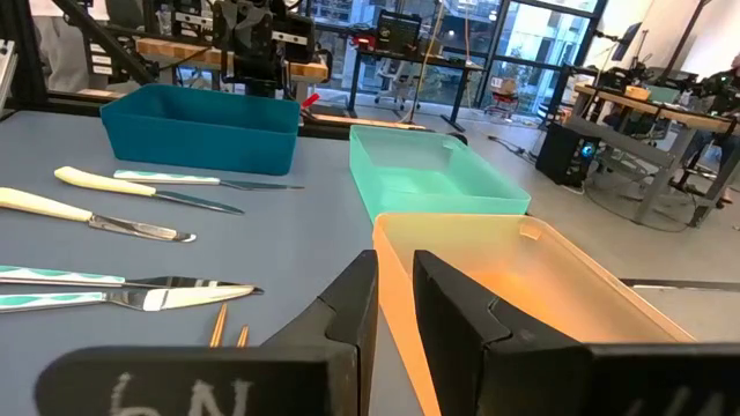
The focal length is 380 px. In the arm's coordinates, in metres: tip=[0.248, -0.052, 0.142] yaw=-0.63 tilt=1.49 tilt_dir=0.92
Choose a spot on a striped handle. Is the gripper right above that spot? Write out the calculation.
Striped handle: at (71, 276)
Spot straight below the gripper: below the image
Offset right in the image ≈ -0.232 m
Offset up in the image ≈ 0.162 m
Image right, in the arm's axes = (cos(yaw), sin(yaw)) = (cos(-0.63), sin(-0.63)) = (0.808, -0.589)
Image up, in the arm's axes = (-sin(yaw), cos(yaw)) = (0.589, 0.808)
Move = offset right * image right + offset up * image up = -0.232 * (0.808, -0.589) + 0.162 * (0.589, 0.808) = (-0.092, 0.268) m
New position = tip + move = (0.248, -0.052) + (-0.092, 0.268) = (0.156, 0.216) m
Distance to move = sqrt((-0.092)^2 + 0.268^2) = 0.283 m
Lined up (within 0.02 m)? 0.283 >= 0.02, so no
